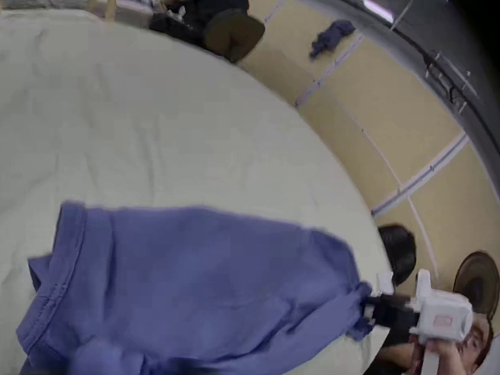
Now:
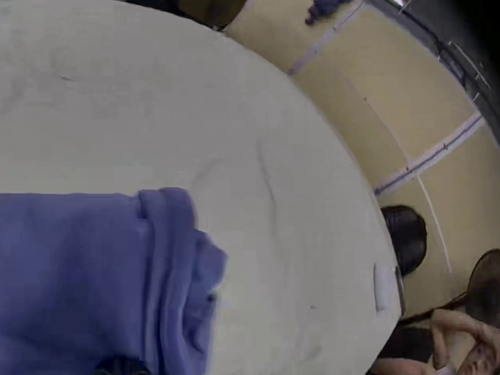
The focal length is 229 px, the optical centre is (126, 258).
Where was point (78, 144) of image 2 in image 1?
[258, 202]
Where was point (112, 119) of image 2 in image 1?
[261, 185]
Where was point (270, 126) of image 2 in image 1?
[312, 181]
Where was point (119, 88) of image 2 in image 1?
[251, 158]
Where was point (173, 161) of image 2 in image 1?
[291, 215]
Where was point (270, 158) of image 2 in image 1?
[319, 207]
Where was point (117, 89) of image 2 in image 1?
[251, 160]
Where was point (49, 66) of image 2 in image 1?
[207, 129]
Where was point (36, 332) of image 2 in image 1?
[293, 303]
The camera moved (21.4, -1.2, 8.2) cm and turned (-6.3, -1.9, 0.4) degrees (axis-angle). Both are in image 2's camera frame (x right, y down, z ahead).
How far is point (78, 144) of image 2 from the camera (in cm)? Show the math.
Match in image 1: (258, 202)
Lens distortion: too large to triangulate
Depth by eye: about 16.2 cm
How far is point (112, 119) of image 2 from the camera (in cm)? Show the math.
Match in image 1: (261, 185)
Lens distortion: too large to triangulate
Depth by eye: about 18.1 cm
